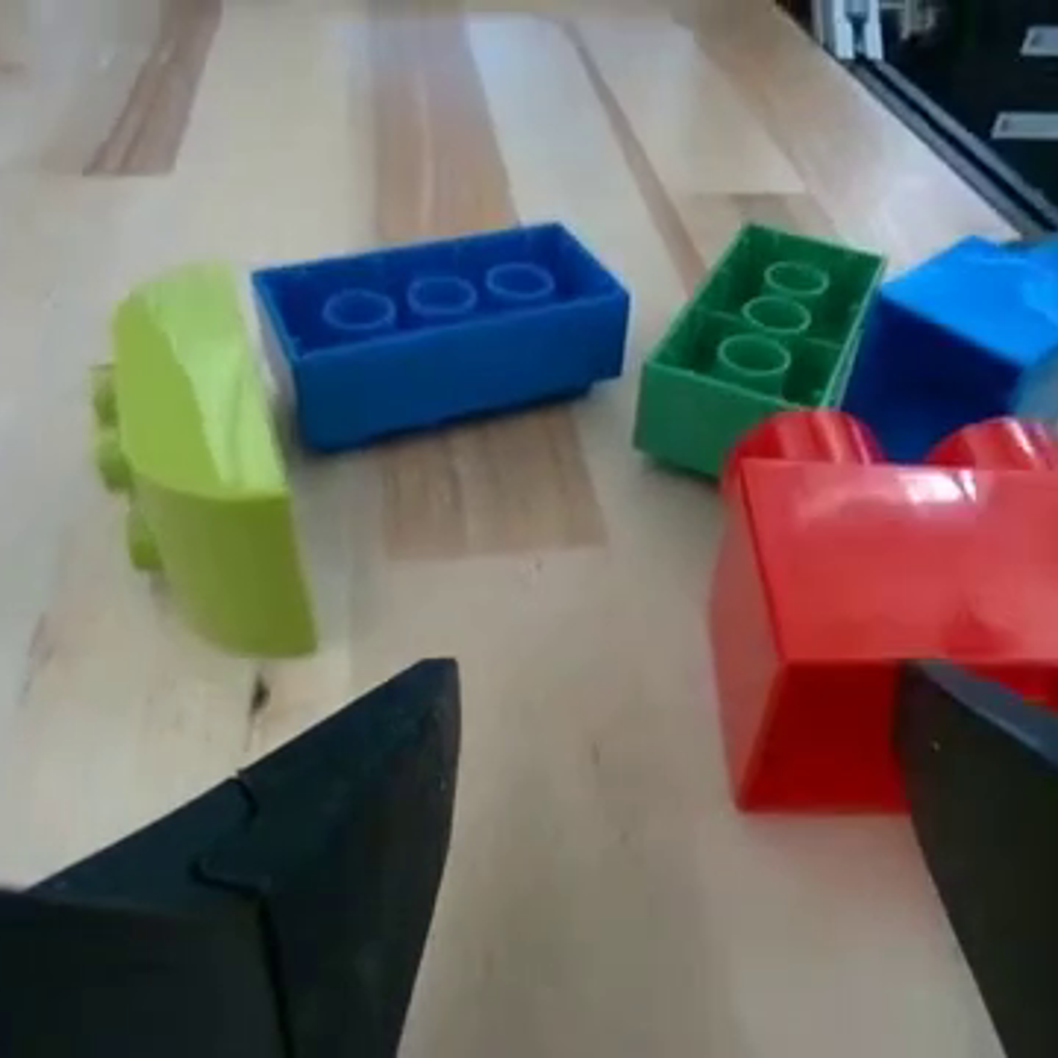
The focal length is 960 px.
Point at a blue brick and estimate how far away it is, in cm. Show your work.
Position in the image: (433, 333)
Edges: (276, 364), (628, 294)
Size in pixels = sqrt((628 - 276)**2 + (364 - 294)**2) = 359 px
Physical size ~ 6.5 cm
Distance from the camera = focal length * physical size / size in pixels = 960 * 6.5 / 359 = 17.4 cm
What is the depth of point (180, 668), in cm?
13.9
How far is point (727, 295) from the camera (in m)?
0.192
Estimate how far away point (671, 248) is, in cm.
24.6
